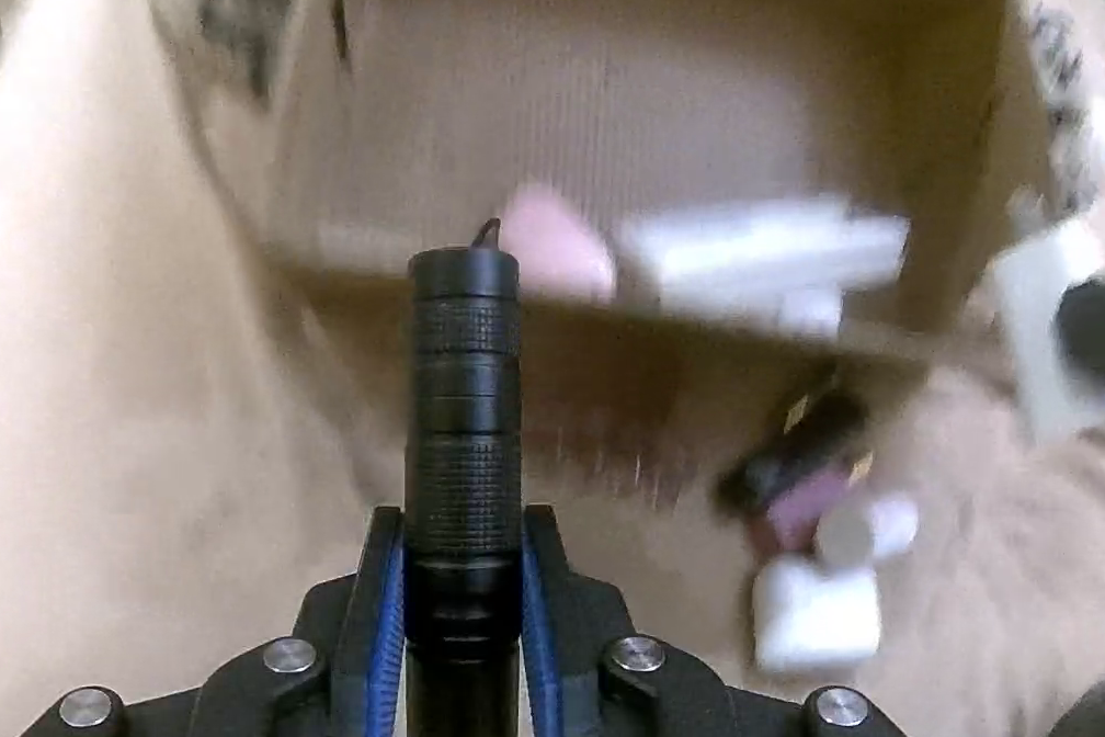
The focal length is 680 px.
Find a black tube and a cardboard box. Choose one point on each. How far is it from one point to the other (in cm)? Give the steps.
Black tube: at (465, 400), depth ≈ 10.9 cm
Cardboard box: at (623, 0), depth ≈ 28.2 cm
Offset across the image ≈ 18.9 cm
Depth offset = 28.2 - 10.9 = 17.3 cm
Total distance = √(offset across the image² + depth offset²) = √(18.9² + 17.3²) = 25.6 cm
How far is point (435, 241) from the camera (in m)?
0.260
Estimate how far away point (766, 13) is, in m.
0.292
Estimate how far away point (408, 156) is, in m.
0.264
